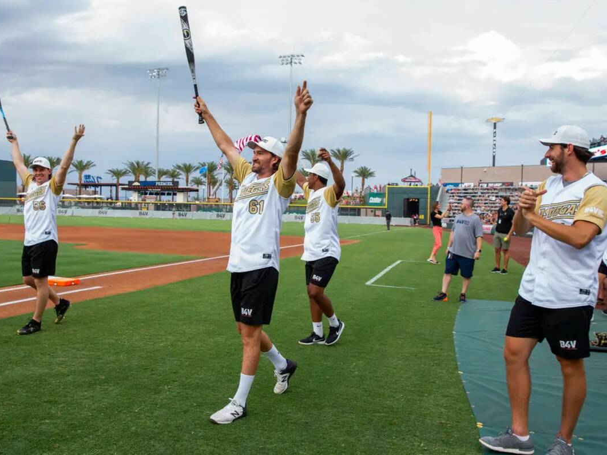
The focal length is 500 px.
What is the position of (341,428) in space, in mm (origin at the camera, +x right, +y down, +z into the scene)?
(304, 1595, 3930)

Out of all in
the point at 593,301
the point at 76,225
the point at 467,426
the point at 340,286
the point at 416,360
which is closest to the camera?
the point at 593,301

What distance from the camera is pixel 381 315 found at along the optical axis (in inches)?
330

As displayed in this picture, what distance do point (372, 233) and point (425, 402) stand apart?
107 feet

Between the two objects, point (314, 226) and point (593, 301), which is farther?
point (314, 226)

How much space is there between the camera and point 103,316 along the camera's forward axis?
7620 mm

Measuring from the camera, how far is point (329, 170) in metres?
6.30

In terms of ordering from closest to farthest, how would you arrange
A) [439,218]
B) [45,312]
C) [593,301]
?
[593,301] < [45,312] < [439,218]

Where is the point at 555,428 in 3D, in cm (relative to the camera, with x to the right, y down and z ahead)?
(209, 167, 411)

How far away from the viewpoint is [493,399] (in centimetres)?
468

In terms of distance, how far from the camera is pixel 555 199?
141 inches

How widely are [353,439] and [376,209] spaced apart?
5796 centimetres

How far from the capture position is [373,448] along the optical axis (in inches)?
142

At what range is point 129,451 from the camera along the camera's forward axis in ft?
11.2

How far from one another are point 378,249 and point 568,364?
62.2ft

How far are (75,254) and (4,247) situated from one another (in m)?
3.96

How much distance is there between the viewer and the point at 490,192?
201ft

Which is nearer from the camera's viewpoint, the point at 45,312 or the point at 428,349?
the point at 428,349

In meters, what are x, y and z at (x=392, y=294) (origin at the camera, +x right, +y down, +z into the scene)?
(1.91, 1.42, 10.60)

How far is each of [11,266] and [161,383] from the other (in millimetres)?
10851

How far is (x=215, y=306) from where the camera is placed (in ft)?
28.5

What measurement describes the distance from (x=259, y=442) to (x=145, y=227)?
3507cm
